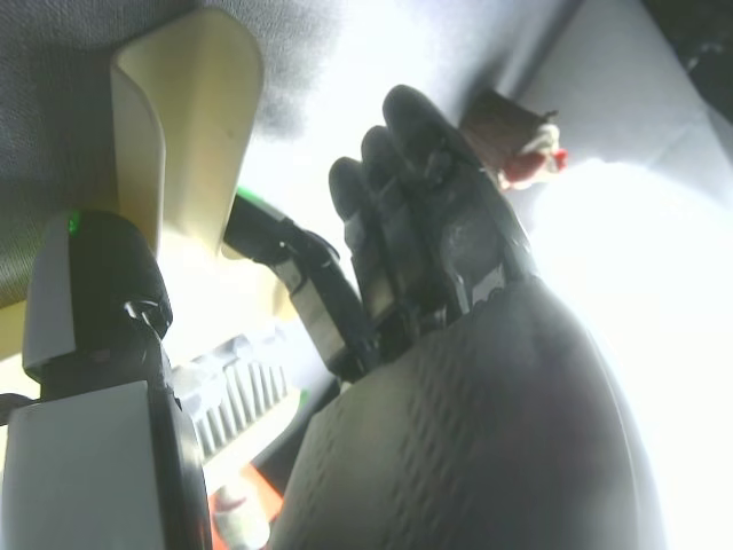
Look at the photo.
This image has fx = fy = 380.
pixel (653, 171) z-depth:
31.2 centimetres
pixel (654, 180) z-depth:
31.5 centimetres
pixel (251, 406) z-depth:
30.9 centimetres
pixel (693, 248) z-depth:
32.4 centimetres
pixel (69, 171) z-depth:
10.3 centimetres
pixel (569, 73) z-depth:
32.4 centimetres
